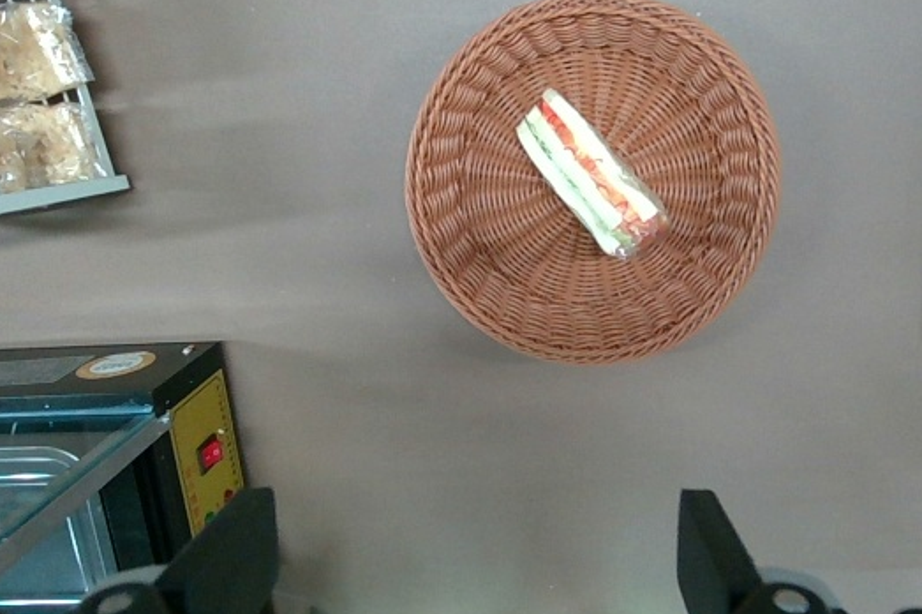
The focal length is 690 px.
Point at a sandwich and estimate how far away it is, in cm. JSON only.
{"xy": [591, 175], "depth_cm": 49.1}
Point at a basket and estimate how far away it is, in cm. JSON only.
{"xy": [476, 254], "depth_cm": 59.5}
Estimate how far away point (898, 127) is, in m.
0.570
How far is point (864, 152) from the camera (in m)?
0.576
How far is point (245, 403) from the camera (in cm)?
65.9
